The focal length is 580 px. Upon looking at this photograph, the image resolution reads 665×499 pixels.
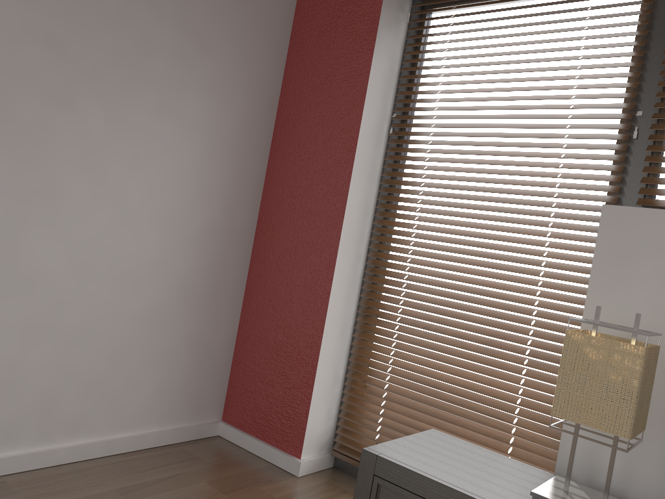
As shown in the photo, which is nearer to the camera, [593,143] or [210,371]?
[593,143]

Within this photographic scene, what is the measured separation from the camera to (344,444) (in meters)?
2.44

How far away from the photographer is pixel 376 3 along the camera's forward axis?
93.6 inches

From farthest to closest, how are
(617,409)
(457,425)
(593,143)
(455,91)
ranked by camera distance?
(455,91)
(457,425)
(593,143)
(617,409)

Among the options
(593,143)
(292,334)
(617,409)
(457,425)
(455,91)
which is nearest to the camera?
(617,409)

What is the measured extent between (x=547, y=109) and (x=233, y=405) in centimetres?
181

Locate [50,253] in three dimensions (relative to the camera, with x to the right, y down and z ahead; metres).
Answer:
(-0.96, 0.01, 1.96)

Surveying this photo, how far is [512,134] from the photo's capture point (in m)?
2.15

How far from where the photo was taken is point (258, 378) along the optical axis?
2.56 meters

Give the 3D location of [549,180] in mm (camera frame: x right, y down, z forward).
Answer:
(792, -250, 2100)

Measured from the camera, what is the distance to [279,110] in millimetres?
2662

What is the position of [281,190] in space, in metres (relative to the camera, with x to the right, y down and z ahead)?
(-0.23, -0.27, 2.60)

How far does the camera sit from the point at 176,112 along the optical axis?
2.26 meters

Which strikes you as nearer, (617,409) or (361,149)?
(617,409)

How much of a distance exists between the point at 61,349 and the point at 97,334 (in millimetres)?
136

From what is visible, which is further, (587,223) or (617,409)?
(587,223)

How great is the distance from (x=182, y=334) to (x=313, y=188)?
2.74 ft

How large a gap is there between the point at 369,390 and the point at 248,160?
3.71 ft

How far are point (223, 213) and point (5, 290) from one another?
920 mm

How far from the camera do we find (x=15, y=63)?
5.87ft

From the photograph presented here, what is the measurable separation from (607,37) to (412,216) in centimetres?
94

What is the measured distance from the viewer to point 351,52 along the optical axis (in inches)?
95.8

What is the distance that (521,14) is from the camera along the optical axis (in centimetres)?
224
